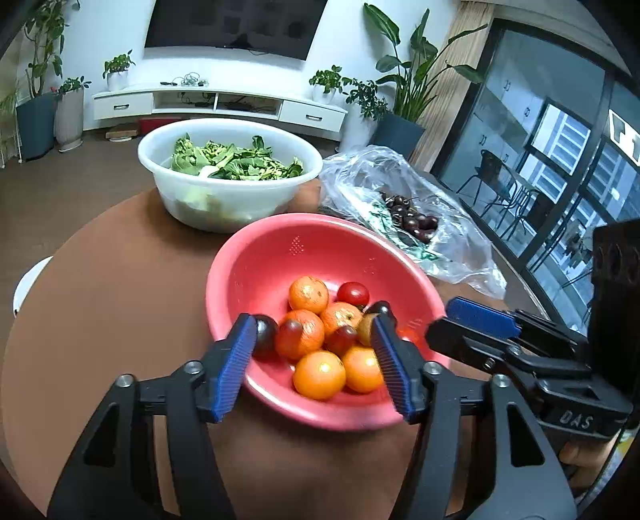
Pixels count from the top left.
Q1. Can you tell how far the spot at (x=249, y=157) is from the camera? Report lengths in cm. Format: JSON
A1. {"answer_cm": 30.1}

Q2. I want to know how far the spot at (x=358, y=359) is from the camera. Report lengths in cm. Format: JSON
A2. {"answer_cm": 16.9}

Q3. I want to know how far the brown table located at (x=112, y=288) is from the pink bowl located at (x=256, y=256). Report lengths in cm. Format: JSON
A3. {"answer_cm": 14.6}

Q4. Which has more distance from the camera: the brown table located at (x=112, y=288) or the spot at (x=288, y=399)? Format: JSON
A4. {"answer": "brown table located at (x=112, y=288)"}

Q5. Which is further off, the spot at (x=362, y=102) or the spot at (x=279, y=302)? Format: JSON
A5. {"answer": "spot at (x=362, y=102)"}

Q6. Now find how far the spot at (x=288, y=399) is from the spot at (x=279, y=302). Report lengths in cm. Format: JSON
A6. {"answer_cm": 11.5}

Q7. What's the depth of the pink bowl located at (x=256, y=256) in this frame? Report lengths in cm. Format: JSON
A7. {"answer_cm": 20.5}

Q8. From where this photo was taken, how far away is the spot at (x=217, y=103)? Report lengths in cm. Format: JSON
A8. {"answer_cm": 154.1}

